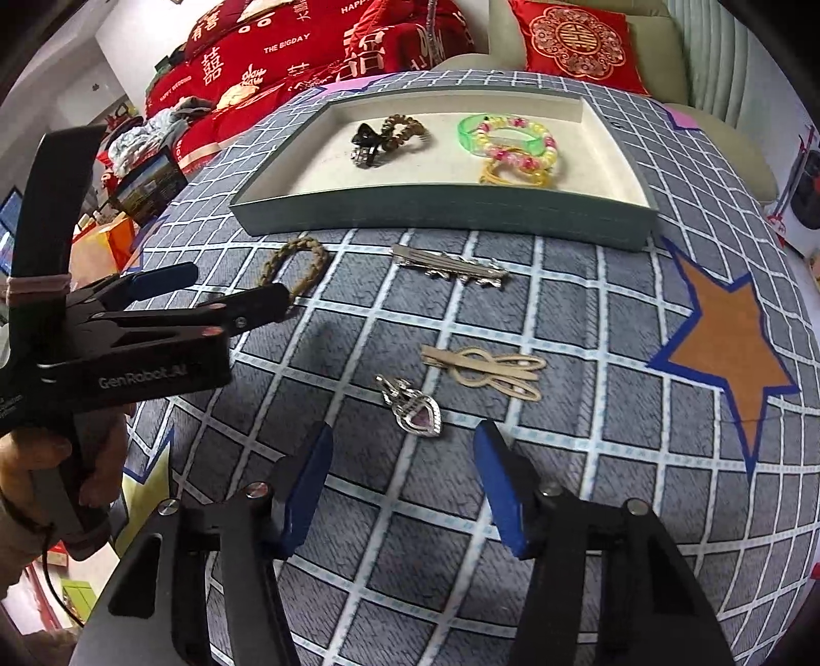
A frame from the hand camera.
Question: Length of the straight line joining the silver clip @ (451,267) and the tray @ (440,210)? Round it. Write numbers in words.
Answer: Four centimetres

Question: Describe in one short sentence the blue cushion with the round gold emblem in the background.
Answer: The cushion with the round gold emblem is red, not blue.

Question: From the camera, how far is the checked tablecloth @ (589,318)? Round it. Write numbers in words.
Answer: Fourteen centimetres

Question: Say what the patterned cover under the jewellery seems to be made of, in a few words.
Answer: Woven or quilted fabric

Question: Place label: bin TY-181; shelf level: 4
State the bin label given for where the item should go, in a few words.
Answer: Bin TY-181

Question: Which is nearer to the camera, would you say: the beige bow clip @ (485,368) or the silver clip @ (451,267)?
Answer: The beige bow clip

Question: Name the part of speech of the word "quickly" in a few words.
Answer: An adverb

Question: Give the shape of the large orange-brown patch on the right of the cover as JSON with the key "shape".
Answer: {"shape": "star"}

